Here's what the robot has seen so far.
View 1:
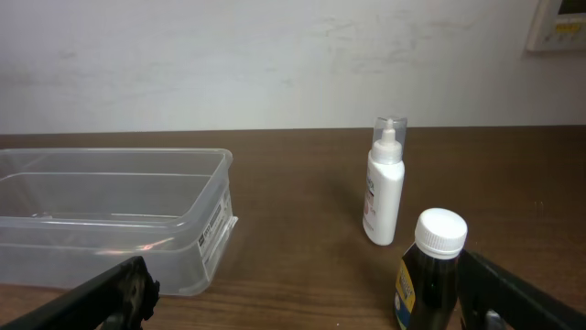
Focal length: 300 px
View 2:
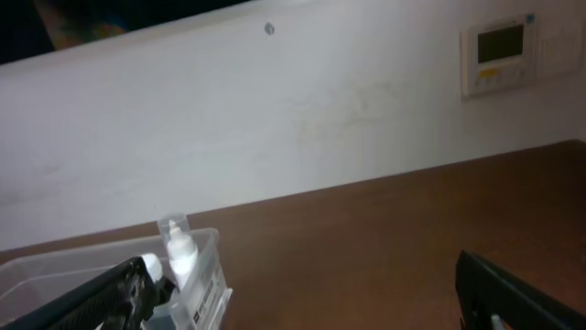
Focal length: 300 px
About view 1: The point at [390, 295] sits 10.8 inches from the camera.
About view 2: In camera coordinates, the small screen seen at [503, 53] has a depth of 21.7 inches.
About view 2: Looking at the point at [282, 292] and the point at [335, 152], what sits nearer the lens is the point at [282, 292].
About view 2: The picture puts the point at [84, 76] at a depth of 23.1 inches.
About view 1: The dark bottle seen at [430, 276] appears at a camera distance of 7.7 inches.
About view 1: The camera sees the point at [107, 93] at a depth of 25.4 inches.
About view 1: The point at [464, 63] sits 21.1 inches from the camera.
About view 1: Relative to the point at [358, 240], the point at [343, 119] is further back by 11.1 inches.
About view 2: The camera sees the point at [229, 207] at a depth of 26.1 inches.
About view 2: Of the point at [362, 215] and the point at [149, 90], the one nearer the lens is the point at [362, 215].
